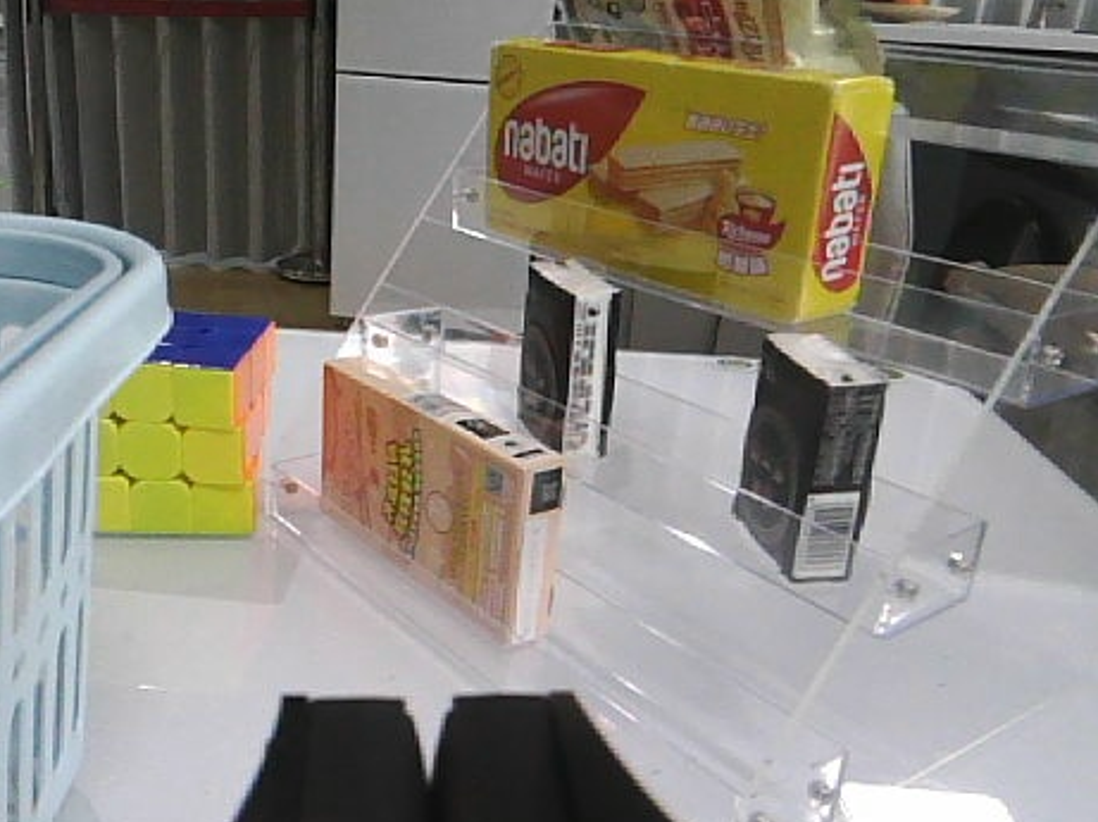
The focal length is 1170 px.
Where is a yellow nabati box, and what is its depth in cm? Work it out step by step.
Location: (725, 182)
Edges: (670, 282), (694, 61)
Size in pixels = sqrt((694 - 670)^2 + (282 - 61)^2) = 222 px
Physical size ≈ 8.8 cm
Distance = focal length * physical size / size in pixels = 1170 * 8.8 / 222 = 46.4 cm
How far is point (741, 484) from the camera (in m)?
0.443
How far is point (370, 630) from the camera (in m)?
0.511
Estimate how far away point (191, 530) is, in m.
0.580
